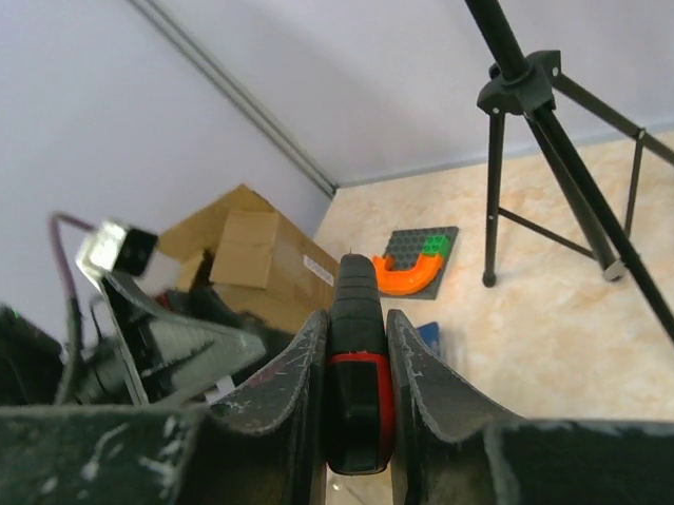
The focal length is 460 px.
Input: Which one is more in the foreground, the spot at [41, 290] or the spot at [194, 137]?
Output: the spot at [41, 290]
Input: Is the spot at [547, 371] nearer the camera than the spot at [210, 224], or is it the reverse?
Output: the spot at [547, 371]
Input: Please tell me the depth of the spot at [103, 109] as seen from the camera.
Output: 0.753 m
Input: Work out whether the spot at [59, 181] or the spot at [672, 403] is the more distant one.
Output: the spot at [59, 181]
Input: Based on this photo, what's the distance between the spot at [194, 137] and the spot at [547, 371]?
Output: 0.706 m
